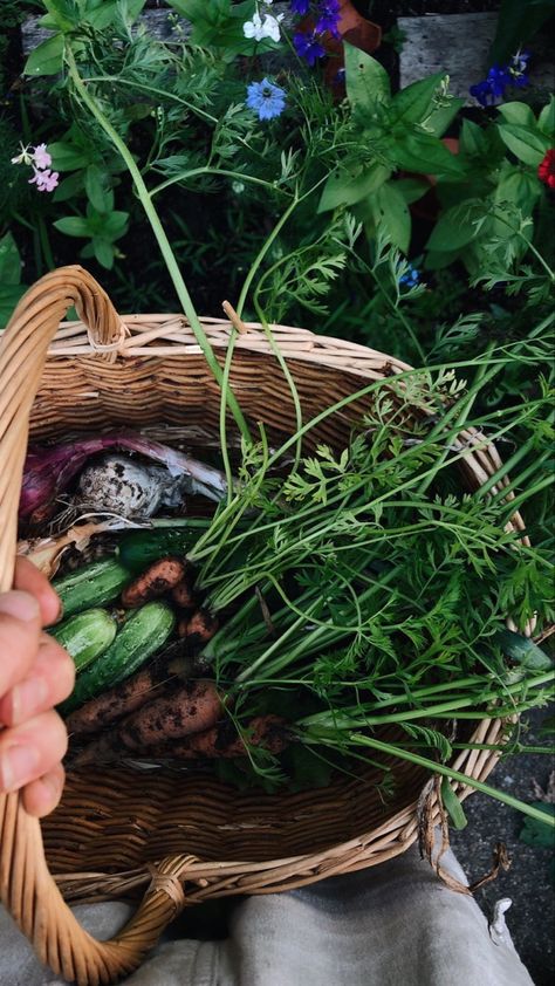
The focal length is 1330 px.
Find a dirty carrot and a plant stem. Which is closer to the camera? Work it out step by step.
Dirty carrot: at (157, 723), depth ≈ 97.6 cm
Plant stem: at (157, 232), depth ≈ 85.0 cm
Compare the depths: 85.0 < 97.6
Closer: plant stem
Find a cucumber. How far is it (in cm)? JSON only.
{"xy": [124, 652], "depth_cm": 98.4}
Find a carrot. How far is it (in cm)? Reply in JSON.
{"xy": [200, 744], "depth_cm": 98.6}
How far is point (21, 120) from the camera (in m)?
1.160
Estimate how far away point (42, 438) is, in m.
1.027
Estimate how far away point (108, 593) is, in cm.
99.2
